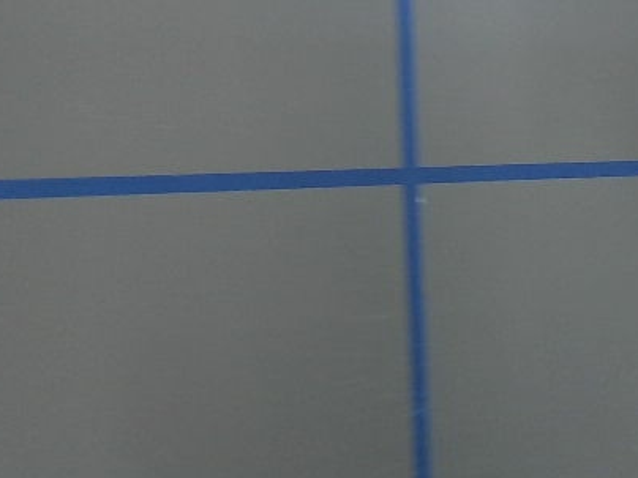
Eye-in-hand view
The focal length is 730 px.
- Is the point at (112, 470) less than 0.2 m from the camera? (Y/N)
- N
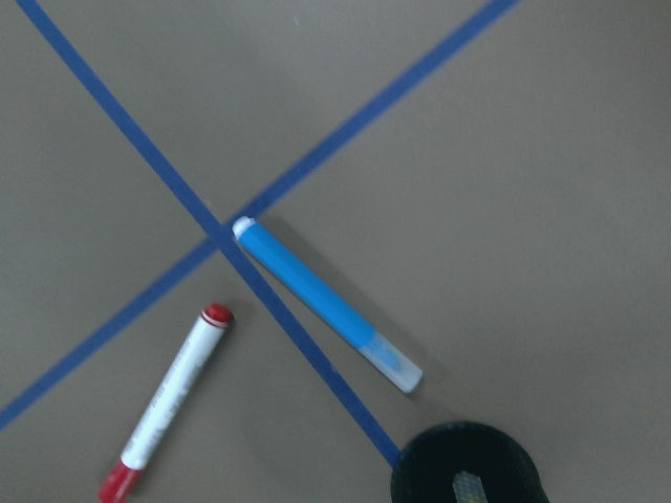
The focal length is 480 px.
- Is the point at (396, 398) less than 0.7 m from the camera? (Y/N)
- Y
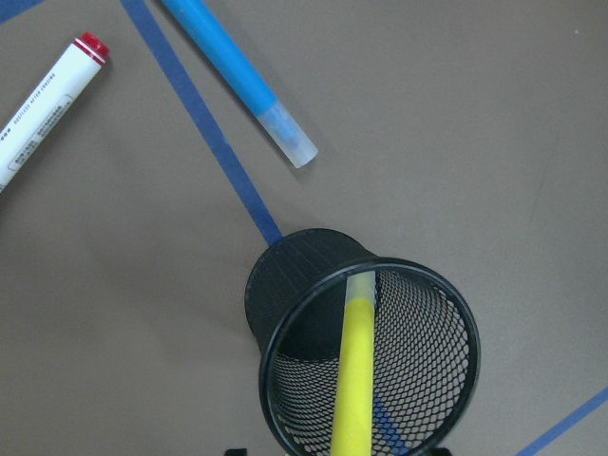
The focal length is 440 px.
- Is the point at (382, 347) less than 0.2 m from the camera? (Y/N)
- N
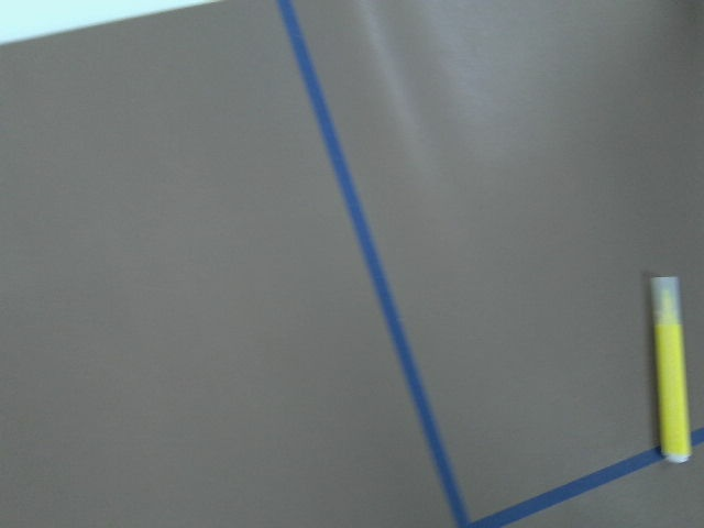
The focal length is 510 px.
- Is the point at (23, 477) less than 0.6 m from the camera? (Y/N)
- Y
